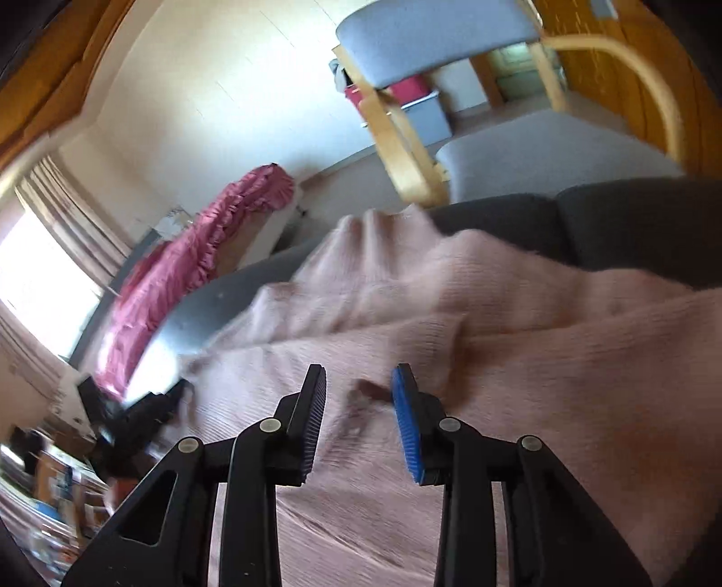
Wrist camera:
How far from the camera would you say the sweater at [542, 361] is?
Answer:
0.1 m from the camera.
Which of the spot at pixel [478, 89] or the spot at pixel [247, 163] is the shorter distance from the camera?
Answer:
The nearer one is the spot at pixel [478, 89].
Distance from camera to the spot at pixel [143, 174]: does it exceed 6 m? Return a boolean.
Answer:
false
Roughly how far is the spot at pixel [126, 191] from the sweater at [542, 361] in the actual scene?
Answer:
Close to 3.8 m.
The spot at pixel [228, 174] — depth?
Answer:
Approximately 2.5 m.
